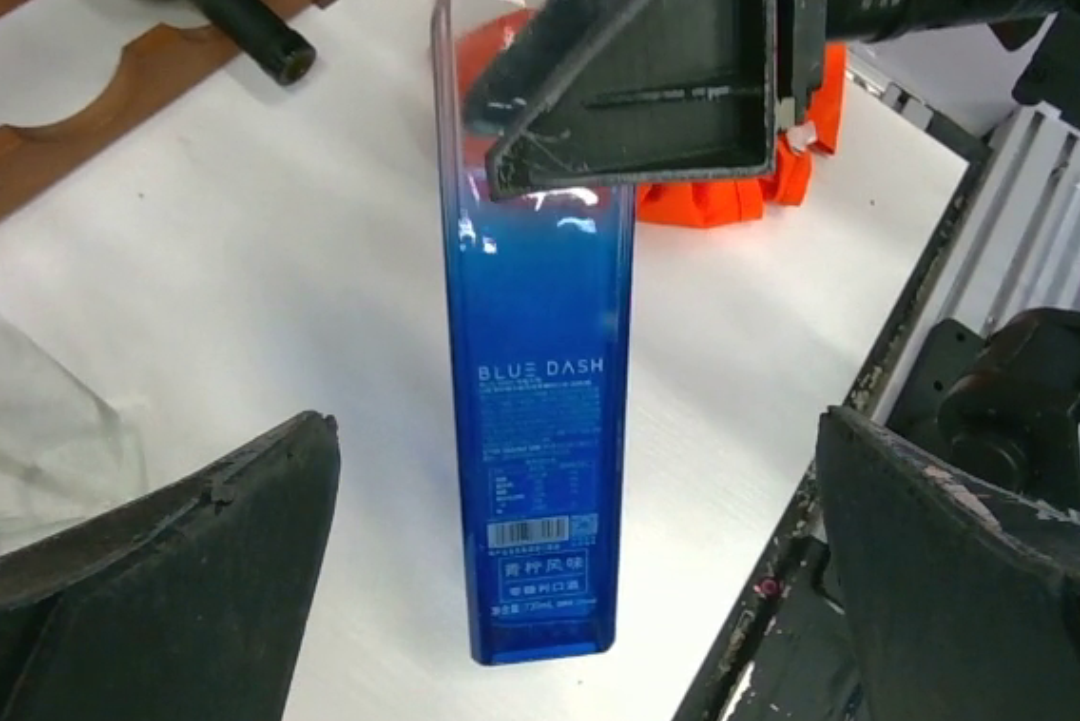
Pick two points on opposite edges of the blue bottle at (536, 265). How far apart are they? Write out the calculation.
Physical size ≈ 5.8 cm
Endpoints: (447, 263), (629, 268)
Apparent size = √((629 - 447)² + (268 - 263)²) = 182 px
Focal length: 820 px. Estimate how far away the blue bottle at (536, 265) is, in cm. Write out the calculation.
Distance from the camera = focal length × physical size / apparent size = 820 × 5.8 / 182 = 26.1 cm
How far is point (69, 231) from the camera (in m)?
0.435
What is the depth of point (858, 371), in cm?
50.8
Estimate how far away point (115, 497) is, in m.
0.364
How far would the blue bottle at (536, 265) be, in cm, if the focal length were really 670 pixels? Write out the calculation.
Distance from the camera = focal length × physical size / apparent size = 670 × 5.8 / 182 = 21.4 cm
